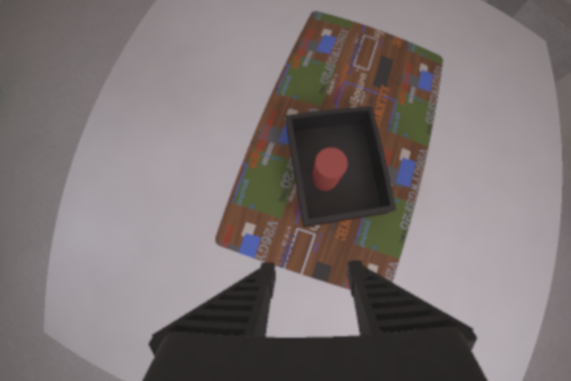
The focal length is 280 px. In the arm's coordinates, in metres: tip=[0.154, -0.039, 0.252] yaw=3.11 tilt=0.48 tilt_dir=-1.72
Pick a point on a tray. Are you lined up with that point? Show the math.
Tray: pixel (360, 173)
Going straight down, the gripper lands at: (301, 255)
Offset right in the picture ≈ 0.074 m
Offset up in the picture ≈ 0.095 m
Picture right, in the arm's axes = (cos(yaw), sin(yaw)) = (cos(3.11), sin(3.11)) = (-1.000, 0.032)
Picture up, in the arm's axes = (-sin(yaw), cos(yaw)) = (-0.032, -1.000)
Move = offset right × picture right + offset up × picture up = 0.074 × (-1.000, 0.032) + 0.095 × (-0.032, -1.000) = (-0.077, -0.093) m
New position = tip + move = (0.154, -0.039) + (-0.077, -0.093) = (0.077, -0.132) m
Length of the move = √((-0.077)² + (-0.093)²) = 0.121 m
Lined up (within 0.02 m)? 0.121 ≥ 0.02, so no
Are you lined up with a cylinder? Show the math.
Cylinder: pixel (328, 169)
Going straight down, the gripper lands at: (301, 255)
Offset right in the picture ≈ 0.026 m
Offset up in the picture ≈ 0.083 m
Picture right, in the arm's axes = (cos(yaw), sin(yaw)) = (cos(3.11), sin(3.11)) = (-1.000, 0.032)
Picture up, in the arm's axes = (-sin(yaw), cos(yaw)) = (-0.032, -1.000)
Move = offset right × picture right + offset up × picture up = 0.026 × (-1.000, 0.032) + 0.083 × (-0.032, -1.000) = (-0.029, -0.082) m
New position = tip + move = (0.154, -0.039) + (-0.029, -0.082) = (0.125, -0.121) m
Length of the move = √((-0.029)² + (-0.082)²) = 0.087 m
Lined up (within 0.02 m)? 0.087 ≥ 0.02, so no
